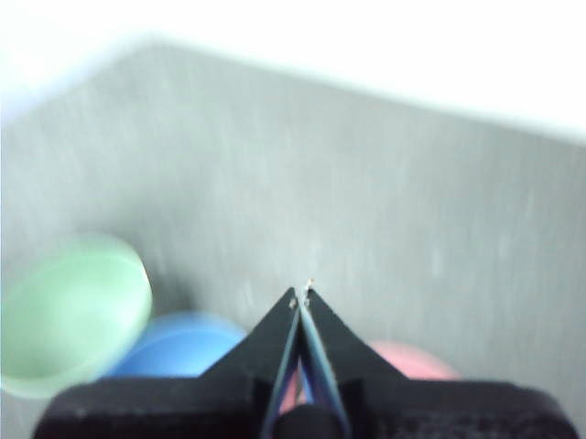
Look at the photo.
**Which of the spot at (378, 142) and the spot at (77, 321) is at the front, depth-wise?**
spot at (77, 321)

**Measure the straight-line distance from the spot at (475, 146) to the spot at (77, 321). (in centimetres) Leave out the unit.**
57.7

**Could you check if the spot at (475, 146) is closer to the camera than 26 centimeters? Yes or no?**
no

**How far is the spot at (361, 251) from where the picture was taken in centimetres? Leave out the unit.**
49.9

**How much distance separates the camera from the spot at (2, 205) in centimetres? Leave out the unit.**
57.6

